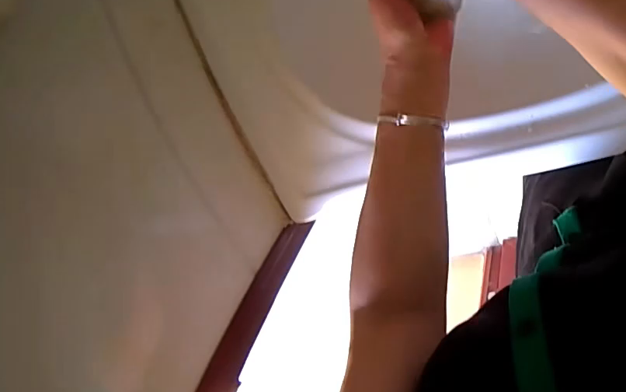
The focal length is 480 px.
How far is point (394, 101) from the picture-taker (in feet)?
1.282

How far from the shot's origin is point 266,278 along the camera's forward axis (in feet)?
1.815

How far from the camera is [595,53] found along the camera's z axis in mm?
278

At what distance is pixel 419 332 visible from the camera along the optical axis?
340 millimetres

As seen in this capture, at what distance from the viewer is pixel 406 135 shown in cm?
38.5

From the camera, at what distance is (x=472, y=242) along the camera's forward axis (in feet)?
5.348

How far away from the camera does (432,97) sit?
1.263ft

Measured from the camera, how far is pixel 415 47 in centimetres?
37.8
